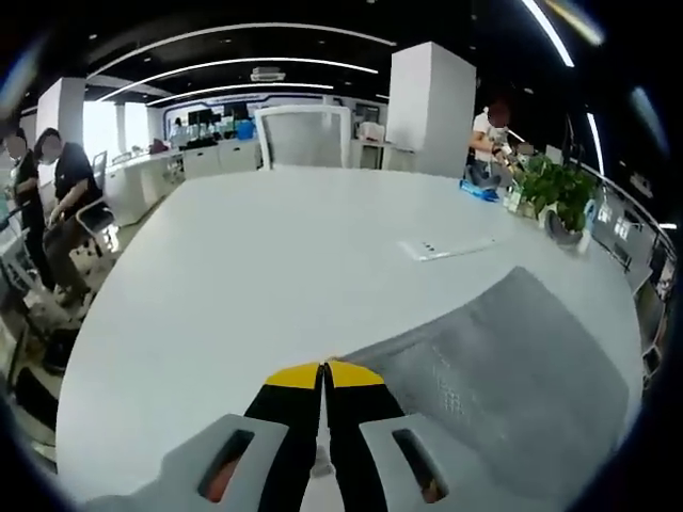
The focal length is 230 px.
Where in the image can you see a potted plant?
(555, 192)

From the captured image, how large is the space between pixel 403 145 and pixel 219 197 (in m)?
3.451

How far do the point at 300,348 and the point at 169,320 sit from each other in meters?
0.135

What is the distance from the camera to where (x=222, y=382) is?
0.447 ft

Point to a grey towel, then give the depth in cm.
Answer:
[502, 373], 14.5 cm

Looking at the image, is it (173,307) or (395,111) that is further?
(395,111)

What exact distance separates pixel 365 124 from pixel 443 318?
11.761 feet

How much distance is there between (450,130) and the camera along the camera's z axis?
106.94 inches

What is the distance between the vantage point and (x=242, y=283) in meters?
0.234

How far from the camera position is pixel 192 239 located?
1.001 feet

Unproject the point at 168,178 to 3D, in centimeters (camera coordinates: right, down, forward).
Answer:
(-295.1, -144.5, 307.7)

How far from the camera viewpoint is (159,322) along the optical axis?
0.554 ft

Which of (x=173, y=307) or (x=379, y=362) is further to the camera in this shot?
(x=173, y=307)

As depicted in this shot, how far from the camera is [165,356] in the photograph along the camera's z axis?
0.464 feet

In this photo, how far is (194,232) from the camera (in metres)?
0.326

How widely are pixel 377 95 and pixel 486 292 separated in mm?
6777

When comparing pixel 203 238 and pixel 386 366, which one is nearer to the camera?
pixel 386 366

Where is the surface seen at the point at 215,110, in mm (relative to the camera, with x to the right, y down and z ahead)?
(-3068, -3885, 4363)

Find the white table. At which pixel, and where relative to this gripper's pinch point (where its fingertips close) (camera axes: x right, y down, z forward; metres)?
(267, 277), offset (-0.071, -0.030, 0.122)

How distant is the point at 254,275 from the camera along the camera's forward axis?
0.813 feet
